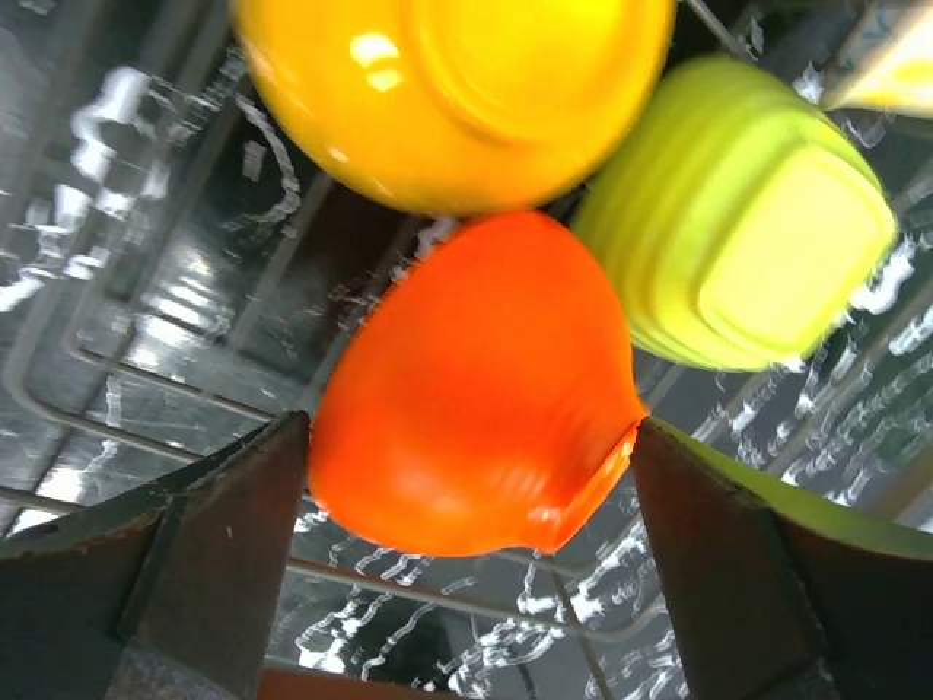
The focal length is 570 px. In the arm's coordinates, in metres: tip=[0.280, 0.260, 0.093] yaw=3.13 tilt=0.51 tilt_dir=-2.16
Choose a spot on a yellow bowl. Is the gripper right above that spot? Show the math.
Yellow bowl: at (461, 108)
Going straight down, the gripper lands at: (465, 430)
Error right in the picture ~ 0.001 m
Error up in the picture ~ 0.077 m
Picture right, in the arm's axes = (cos(yaw), sin(yaw)) = (cos(3.13), sin(3.13)) = (-1.000, 0.012)
Picture up, in the arm's axes = (-sin(yaw), cos(yaw)) = (-0.012, -1.000)
Move = error right * picture right + error up * picture up = 0.001 * (-1.000, 0.012) + 0.077 * (-0.012, -1.000) = (-0.002, -0.077) m
Goal = tip + move = (0.280, 0.260) + (-0.002, -0.077) = (0.278, 0.183) m
Length of the move = sqrt((-0.002)**2 + (-0.077)**2) = 0.077 m
Lined up (within 0.02 m)? 0.077 >= 0.02, so no
